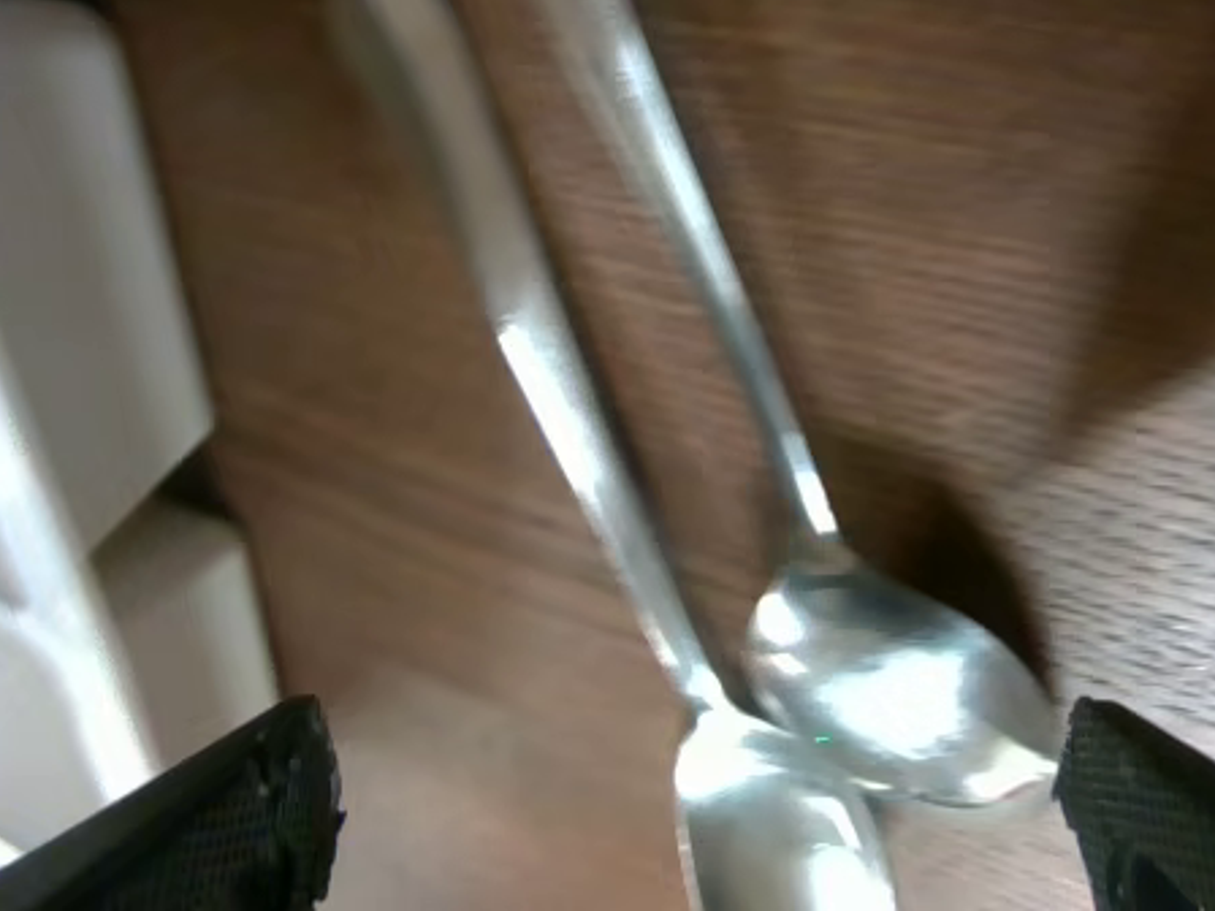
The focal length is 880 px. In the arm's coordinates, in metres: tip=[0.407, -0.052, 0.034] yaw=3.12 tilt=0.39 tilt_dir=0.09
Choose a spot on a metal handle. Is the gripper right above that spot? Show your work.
Metal handle: pixel (405, 39)
Where the gripper would land: (809, 527)
Error right in the picture ≈ -0.061 m
Error up in the picture ≈ 0.066 m
Picture right, in the arm's axes = (cos(yaw), sin(yaw)) = (cos(3.12), sin(3.12)) = (-1.000, 0.022)
Picture up, in the arm's axes = (-sin(yaw), cos(yaw)) = (-0.022, -1.000)
Move = error right × picture right + error up × picture up = -0.061 × (-1.000, 0.022) + 0.066 × (-0.022, -1.000) = (0.060, -0.067) m
New position = tip + move = (0.407, -0.052) + (0.060, -0.067) = (0.467, -0.119) m
Distance to move = √(0.060² + (-0.067)²) = 0.090 m
Lined up (within 0.02 m)? 0.090 ≥ 0.02, so no
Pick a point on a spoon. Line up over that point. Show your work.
Spoon: pixel (777, 831)
Where the gripper would land: (809, 527)
Error right in the picture ≈ -0.002 m
Error up in the picture ≈ -0.071 m
Picture right, in the arm's axes = (cos(yaw), sin(yaw)) = (cos(3.12), sin(3.12)) = (-1.000, 0.022)
Picture up, in the arm's axes = (-sin(yaw), cos(yaw)) = (-0.022, -1.000)
Move = error right × picture right + error up × picture up = -0.002 × (-1.000, 0.022) + (-0.071) × (-0.022, -1.000) = (0.004, 0.071) m
New position = tip + move = (0.407, -0.052) + (0.004, 0.071) = (0.411, 0.019) m
Distance to move = √(0.004² + 0.071²) = 0.071 m
Lined up before moving (within 0.02 m)? 0.071 ≥ 0.02, so no
